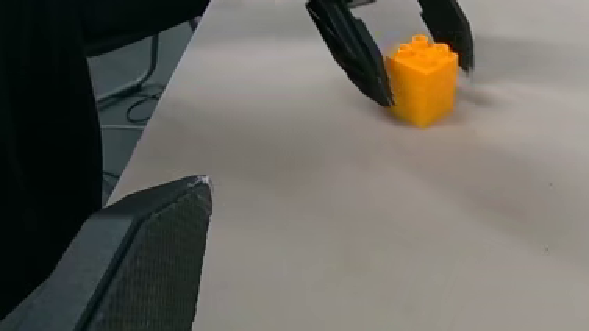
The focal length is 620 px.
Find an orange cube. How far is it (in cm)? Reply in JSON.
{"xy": [422, 67], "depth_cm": 32.4}
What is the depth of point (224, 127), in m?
0.34
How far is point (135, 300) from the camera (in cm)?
7.0
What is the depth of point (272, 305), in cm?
23.7
